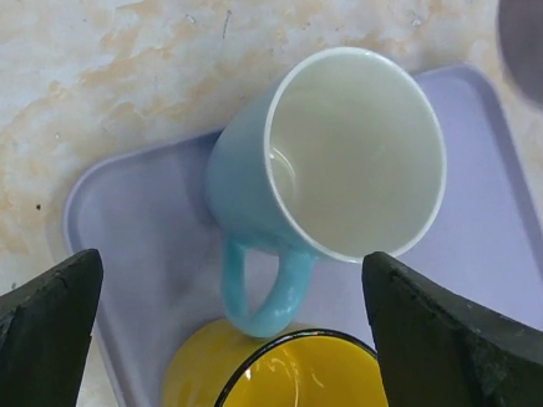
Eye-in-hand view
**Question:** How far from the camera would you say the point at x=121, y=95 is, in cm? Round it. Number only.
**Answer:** 25

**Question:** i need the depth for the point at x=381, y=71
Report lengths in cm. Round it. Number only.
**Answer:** 20

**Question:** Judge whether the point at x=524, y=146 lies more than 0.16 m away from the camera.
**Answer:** Yes

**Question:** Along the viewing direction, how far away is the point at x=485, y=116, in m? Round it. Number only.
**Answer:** 0.36

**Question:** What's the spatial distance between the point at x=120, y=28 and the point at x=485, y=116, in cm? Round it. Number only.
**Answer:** 26

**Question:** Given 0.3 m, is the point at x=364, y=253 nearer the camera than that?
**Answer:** Yes

